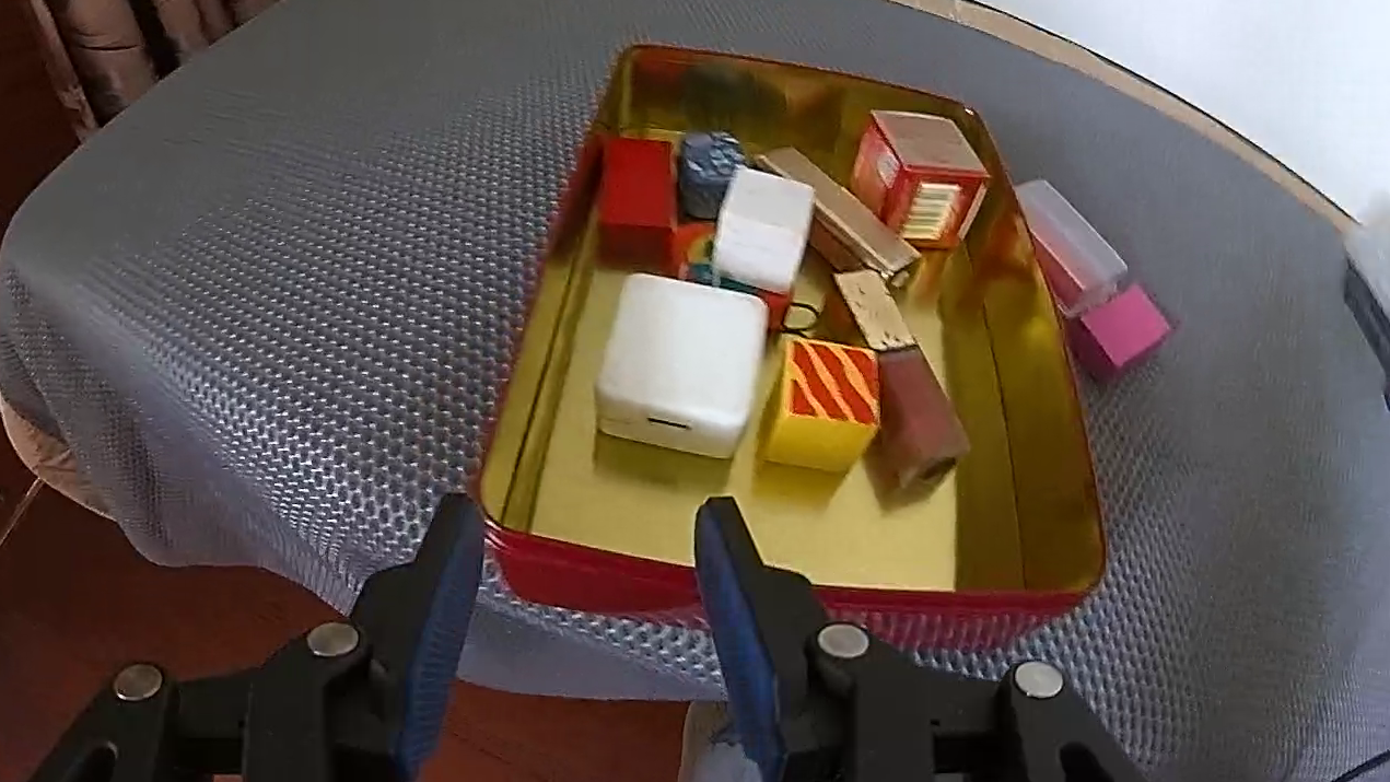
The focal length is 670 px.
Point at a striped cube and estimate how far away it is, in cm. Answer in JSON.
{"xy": [819, 403], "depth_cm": 19.3}
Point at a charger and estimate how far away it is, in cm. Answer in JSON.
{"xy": [680, 366], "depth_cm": 20.3}
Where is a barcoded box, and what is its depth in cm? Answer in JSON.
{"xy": [921, 179], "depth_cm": 24.2}
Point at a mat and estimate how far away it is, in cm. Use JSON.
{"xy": [270, 255], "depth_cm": 26.7}
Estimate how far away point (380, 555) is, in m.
0.204
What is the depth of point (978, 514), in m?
0.193
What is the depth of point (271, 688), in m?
0.063
